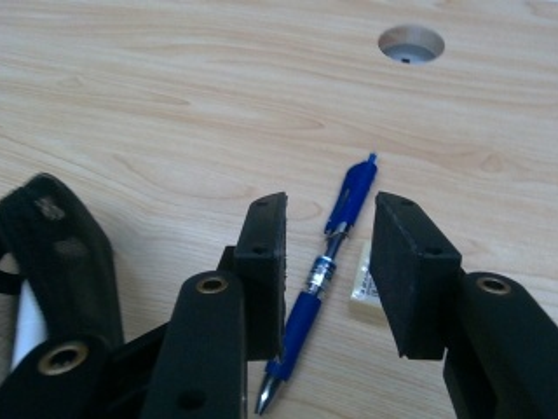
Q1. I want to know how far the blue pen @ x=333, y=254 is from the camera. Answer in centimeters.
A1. 18.8 centimeters

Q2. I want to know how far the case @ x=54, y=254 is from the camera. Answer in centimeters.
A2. 13.3 centimeters

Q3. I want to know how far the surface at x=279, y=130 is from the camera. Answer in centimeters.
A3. 24.9 centimeters

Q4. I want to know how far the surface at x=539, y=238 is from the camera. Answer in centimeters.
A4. 19.0 centimeters

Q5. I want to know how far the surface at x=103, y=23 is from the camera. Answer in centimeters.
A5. 34.0 centimeters

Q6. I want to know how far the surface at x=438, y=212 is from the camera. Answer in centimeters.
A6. 20.4 centimeters

